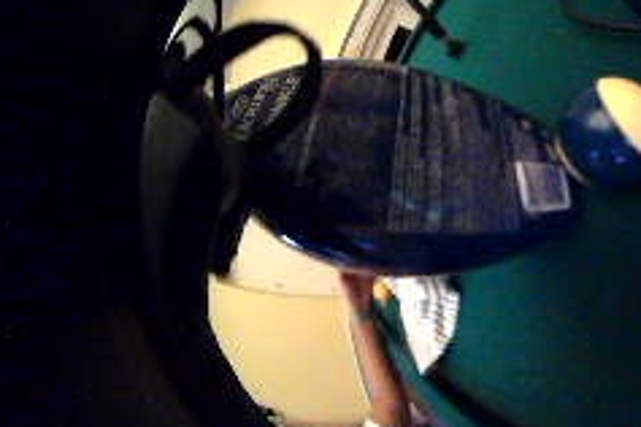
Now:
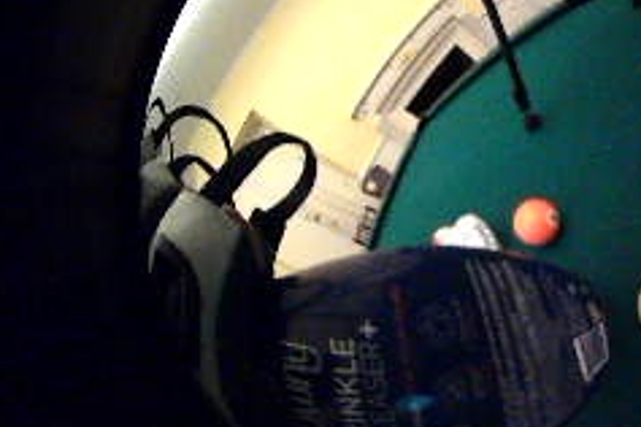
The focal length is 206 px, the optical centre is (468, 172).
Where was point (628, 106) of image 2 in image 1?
out of view
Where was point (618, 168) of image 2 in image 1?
[531, 42]
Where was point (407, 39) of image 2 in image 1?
[347, 38]
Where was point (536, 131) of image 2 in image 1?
[463, 54]
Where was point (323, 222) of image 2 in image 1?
hidden
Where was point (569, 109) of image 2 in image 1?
[484, 22]
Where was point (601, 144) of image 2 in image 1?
[513, 32]
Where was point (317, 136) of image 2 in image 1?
hidden
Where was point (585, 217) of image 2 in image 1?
[511, 100]
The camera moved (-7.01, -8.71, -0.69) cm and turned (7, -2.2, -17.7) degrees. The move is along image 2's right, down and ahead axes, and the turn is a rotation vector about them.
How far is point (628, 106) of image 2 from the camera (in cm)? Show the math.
In image 1: out of view, so can't triangulate
Depth ≈ 24.0 cm
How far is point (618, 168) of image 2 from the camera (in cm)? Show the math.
In image 1: (531, 42)
Lens distortion: too large to triangulate
Depth ≈ 21.8 cm
